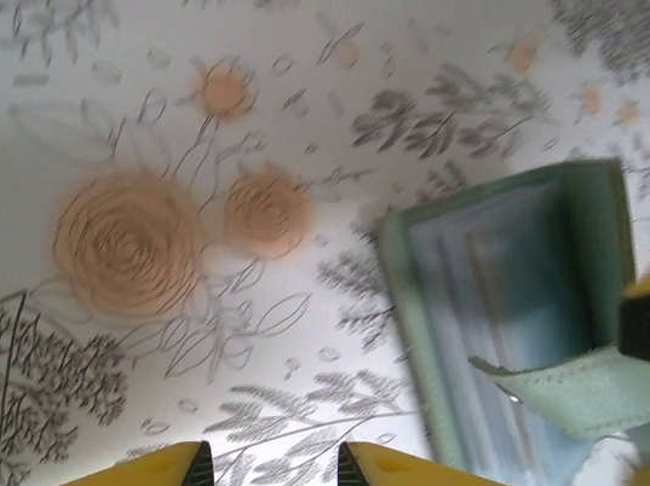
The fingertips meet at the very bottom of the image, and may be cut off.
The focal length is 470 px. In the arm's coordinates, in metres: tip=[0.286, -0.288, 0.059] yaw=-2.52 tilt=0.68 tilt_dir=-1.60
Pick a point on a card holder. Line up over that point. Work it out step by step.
Card holder: at (508, 271)
Going straight down, the gripper lands at: (205, 422)
Error right in the picture ≈ 0.111 m
Error up in the picture ≈ 0.045 m
Picture right, in the arm's axes = (cos(yaw), sin(yaw)) = (cos(-2.52), sin(-2.52)) = (-0.813, -0.582)
Picture up, in the arm's axes = (-sin(yaw), cos(yaw)) = (0.582, -0.813)
Move = error right * picture right + error up * picture up = 0.111 * (-0.813, -0.582) + 0.045 * (0.582, -0.813) = (-0.064, -0.101) m
Target = tip + move = (0.286, -0.288) + (-0.064, -0.101) = (0.222, -0.389) m
Length of the move = sqrt((-0.064)^2 + (-0.101)^2) = 0.120 m
Already lined up (within 0.02 m)? 0.120 >= 0.02, so no
